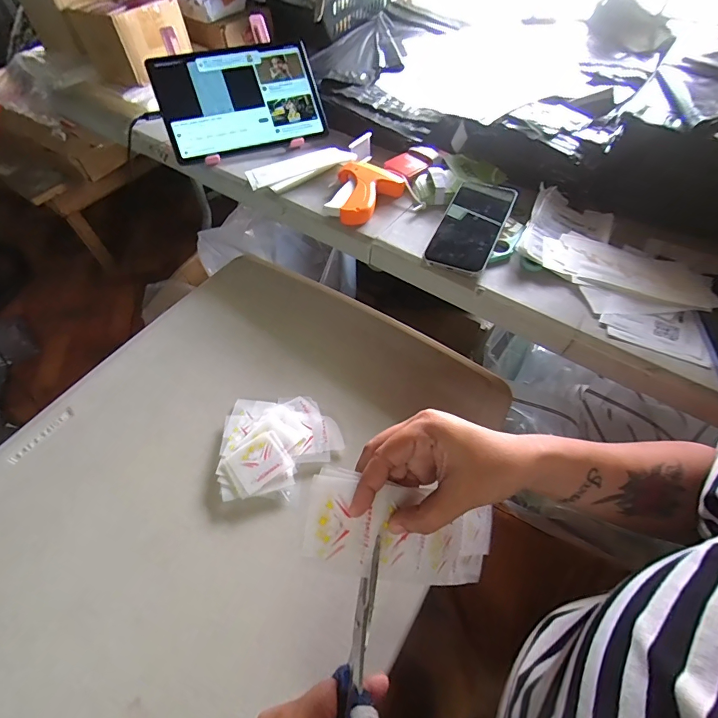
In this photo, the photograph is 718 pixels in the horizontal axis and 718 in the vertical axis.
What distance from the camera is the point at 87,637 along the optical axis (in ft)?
1.168

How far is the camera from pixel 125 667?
344mm

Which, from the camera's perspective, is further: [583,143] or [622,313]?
[583,143]

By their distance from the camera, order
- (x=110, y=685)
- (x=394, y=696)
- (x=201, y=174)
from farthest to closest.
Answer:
1. (x=394, y=696)
2. (x=201, y=174)
3. (x=110, y=685)

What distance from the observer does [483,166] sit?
0.601 m

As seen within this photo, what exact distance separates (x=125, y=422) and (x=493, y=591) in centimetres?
47.0

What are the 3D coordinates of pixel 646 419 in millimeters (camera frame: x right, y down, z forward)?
(424, 89, 596)

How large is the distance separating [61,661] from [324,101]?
2.587 feet

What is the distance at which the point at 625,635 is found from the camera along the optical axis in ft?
0.777

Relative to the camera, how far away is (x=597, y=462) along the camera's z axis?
312 millimetres

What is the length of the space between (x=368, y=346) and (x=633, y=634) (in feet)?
1.206

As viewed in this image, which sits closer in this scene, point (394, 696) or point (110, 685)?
point (110, 685)

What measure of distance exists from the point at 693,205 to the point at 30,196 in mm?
1482

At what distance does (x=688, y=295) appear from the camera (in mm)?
462

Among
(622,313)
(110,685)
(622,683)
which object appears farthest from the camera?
(622,313)

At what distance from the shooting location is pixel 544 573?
47.6 centimetres

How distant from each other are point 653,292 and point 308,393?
0.420 meters

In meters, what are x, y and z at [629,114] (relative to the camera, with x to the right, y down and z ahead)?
(0.344, -0.312, 0.515)

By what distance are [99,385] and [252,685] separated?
36.7cm

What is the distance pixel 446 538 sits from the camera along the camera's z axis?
316mm

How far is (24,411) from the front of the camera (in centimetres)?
117.2

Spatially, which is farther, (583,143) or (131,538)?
(583,143)

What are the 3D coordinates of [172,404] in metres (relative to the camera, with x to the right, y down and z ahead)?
(-0.224, 0.055, 0.484)
